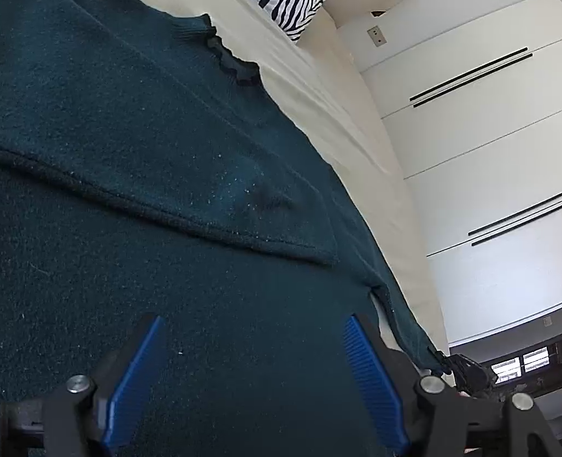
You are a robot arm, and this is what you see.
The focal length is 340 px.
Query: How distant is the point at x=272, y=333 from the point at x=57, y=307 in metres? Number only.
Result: 0.152
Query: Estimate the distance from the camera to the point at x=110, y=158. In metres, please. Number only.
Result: 0.163
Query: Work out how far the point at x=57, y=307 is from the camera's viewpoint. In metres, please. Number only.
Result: 0.113
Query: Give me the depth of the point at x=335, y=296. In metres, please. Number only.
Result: 0.340
